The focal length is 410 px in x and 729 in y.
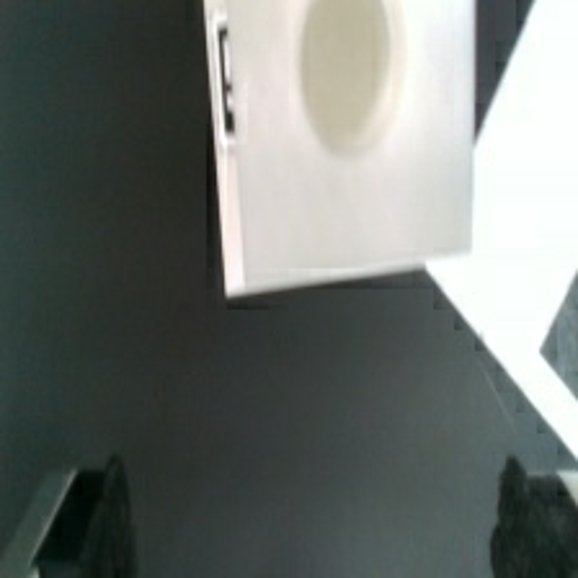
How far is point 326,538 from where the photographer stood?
18.6cm

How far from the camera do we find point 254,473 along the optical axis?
18.1 cm

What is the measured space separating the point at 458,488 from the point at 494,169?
8.0cm

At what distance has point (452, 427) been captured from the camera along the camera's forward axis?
0.18 meters

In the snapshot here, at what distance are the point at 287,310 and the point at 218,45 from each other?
6.5cm

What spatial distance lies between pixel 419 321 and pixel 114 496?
129mm

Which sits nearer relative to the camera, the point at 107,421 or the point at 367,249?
the point at 367,249

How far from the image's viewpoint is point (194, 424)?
178mm

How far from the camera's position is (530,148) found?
162 millimetres

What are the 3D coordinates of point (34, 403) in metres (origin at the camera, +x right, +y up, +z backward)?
(-0.111, -0.029, -0.176)

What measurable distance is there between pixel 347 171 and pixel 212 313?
0.09m

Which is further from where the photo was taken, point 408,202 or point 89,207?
point 89,207

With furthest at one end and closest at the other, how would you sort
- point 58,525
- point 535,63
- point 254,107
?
point 535,63 → point 254,107 → point 58,525

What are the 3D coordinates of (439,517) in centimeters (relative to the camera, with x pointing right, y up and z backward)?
(6.6, -5.9, -18.5)

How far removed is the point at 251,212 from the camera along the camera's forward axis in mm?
104

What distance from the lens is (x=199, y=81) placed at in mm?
158

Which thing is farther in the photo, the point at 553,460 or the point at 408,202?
the point at 553,460

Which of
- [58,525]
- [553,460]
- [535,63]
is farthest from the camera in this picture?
[553,460]

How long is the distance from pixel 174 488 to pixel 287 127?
0.12 meters

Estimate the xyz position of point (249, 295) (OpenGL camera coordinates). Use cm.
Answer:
(-1.8, -0.3, -17.0)

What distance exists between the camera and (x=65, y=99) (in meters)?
0.16

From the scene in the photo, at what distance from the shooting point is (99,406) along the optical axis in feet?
0.58
